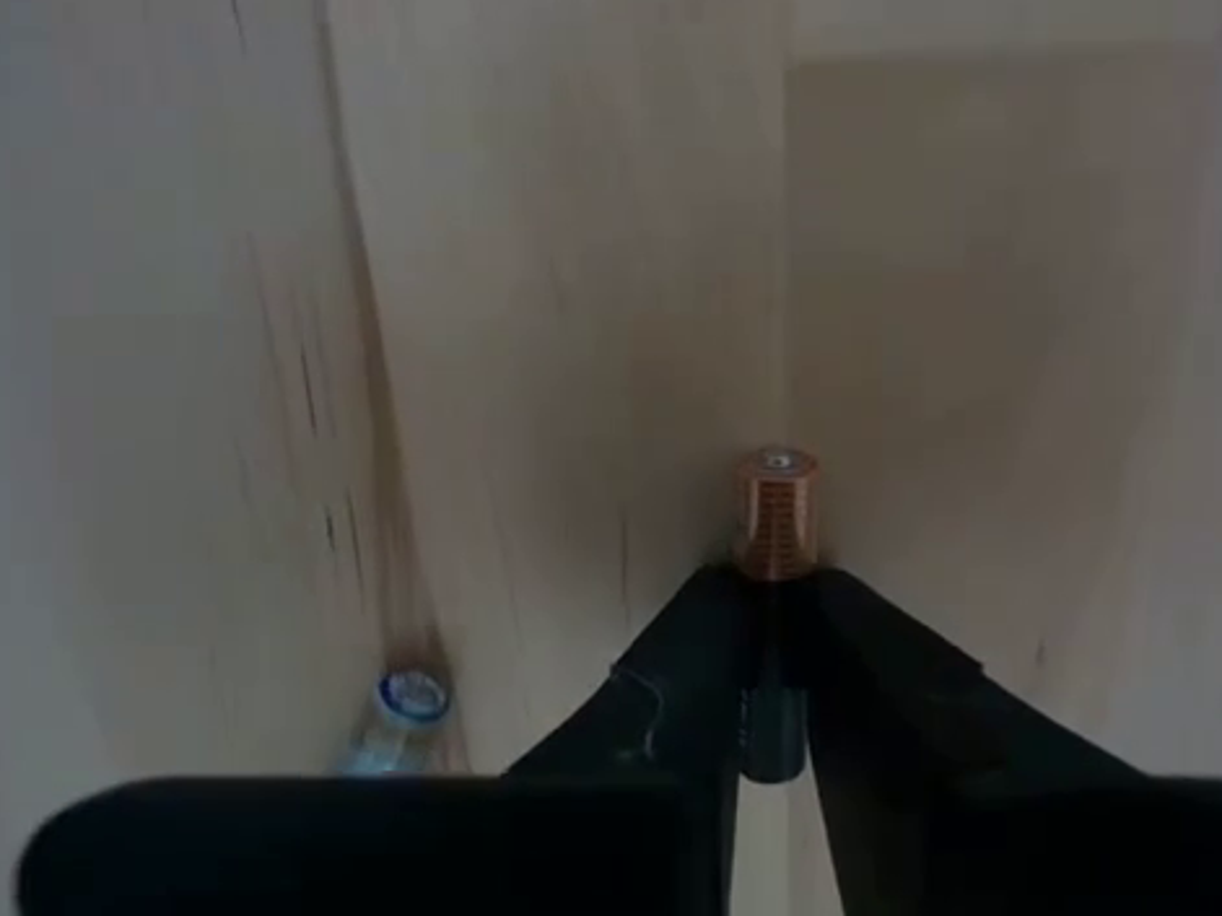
At its longest, the small battery measures roughly 0.6 inches.
Seen from the camera, the small battery lies at a depth of 3.8 inches.
